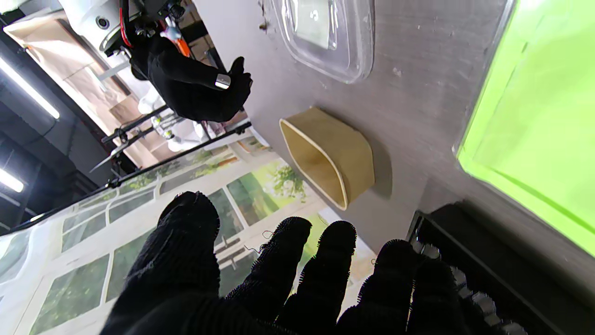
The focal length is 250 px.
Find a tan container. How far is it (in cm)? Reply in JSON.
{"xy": [327, 145], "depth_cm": 32.2}
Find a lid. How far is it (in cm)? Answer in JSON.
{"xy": [325, 26], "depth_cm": 27.1}
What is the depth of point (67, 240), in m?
0.865
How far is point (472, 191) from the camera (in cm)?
21.6
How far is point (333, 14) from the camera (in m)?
0.249
